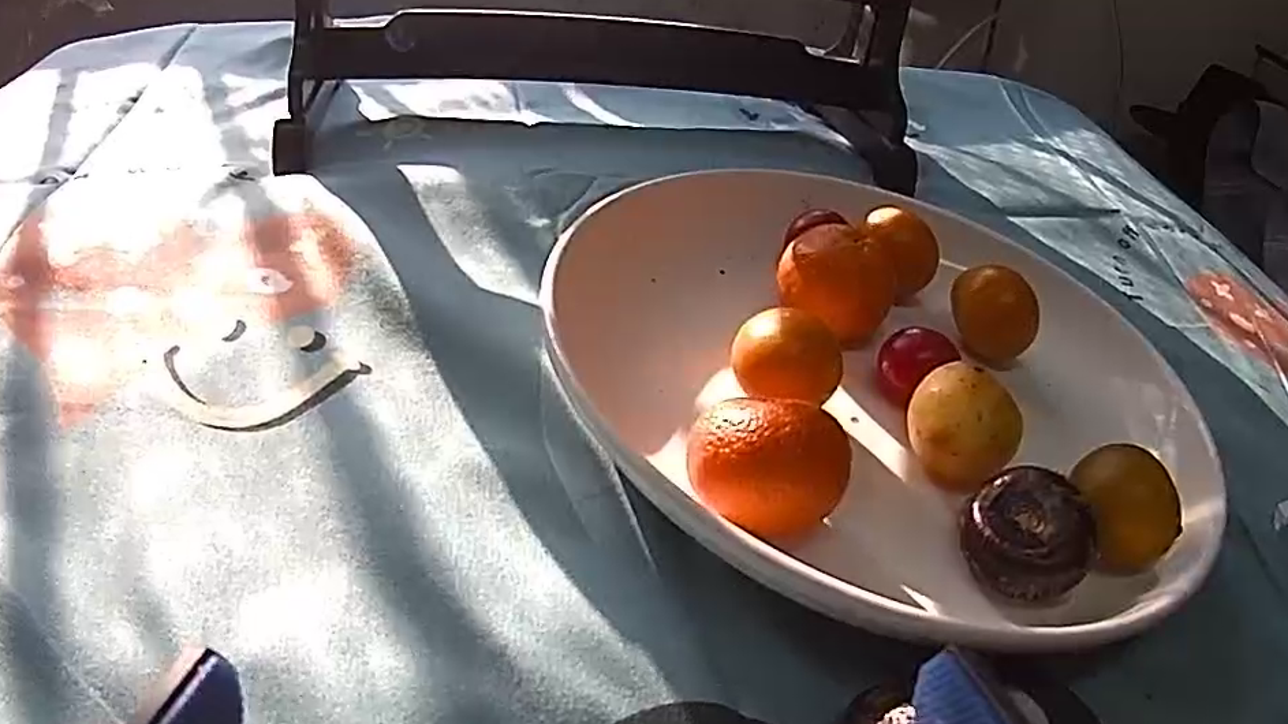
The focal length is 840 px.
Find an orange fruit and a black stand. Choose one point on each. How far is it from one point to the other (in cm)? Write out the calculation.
Orange fruit: at (768, 462), depth ≈ 20.9 cm
Black stand: at (851, 85), depth ≈ 48.0 cm
Gap across the image ≈ 25.2 cm
Depth gap = 48.0 - 20.9 = 27.1 cm
Distance = √(gap across the image² + depth gap²) = √(25.2² + 27.1²) = 37.0 cm
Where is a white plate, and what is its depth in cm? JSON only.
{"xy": [654, 283], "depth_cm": 32.3}
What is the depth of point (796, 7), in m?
1.020
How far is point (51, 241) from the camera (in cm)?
29.9
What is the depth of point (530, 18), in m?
0.443
